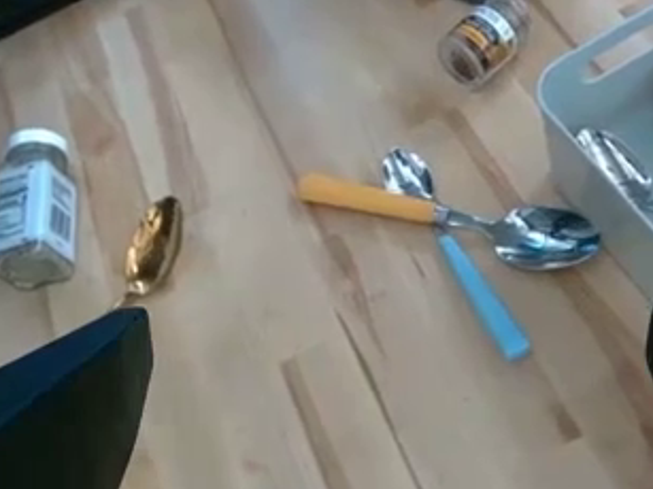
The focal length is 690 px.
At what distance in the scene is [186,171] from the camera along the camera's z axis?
0.50 meters

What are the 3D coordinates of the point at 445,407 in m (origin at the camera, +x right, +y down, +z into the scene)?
(0.064, 0.087, 0.373)

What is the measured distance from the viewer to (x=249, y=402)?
40.3 cm

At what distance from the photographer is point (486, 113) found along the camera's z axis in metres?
0.45

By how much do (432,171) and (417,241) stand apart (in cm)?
5.1

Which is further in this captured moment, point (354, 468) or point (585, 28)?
point (585, 28)

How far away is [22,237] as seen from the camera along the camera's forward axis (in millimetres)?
452

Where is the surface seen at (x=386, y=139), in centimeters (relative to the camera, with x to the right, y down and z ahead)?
(4.0, -7.1, 46.5)

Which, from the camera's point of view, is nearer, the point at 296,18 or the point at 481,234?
the point at 481,234

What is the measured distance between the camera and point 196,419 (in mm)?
407

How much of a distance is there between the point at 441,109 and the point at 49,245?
10.79 inches

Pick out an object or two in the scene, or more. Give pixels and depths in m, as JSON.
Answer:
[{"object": "sesame jar", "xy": [32, 203], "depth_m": 0.468}]

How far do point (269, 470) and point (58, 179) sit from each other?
0.855 feet

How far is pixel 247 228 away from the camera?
461 mm

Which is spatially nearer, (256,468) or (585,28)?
(256,468)

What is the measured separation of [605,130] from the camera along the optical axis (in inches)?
16.20

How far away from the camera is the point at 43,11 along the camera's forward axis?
0.63 meters

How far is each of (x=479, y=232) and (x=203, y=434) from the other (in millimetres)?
200
